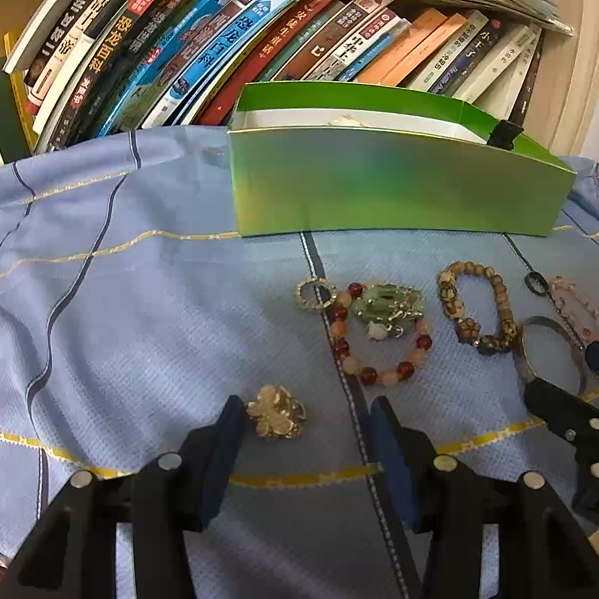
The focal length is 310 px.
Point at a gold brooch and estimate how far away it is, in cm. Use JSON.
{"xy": [276, 412], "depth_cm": 12.0}
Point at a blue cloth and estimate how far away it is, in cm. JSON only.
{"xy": [87, 306], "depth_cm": 15.9}
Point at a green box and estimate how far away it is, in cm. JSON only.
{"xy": [347, 173], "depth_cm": 16.8}
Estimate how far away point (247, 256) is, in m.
0.188
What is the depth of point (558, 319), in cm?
16.5
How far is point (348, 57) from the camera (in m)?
0.255
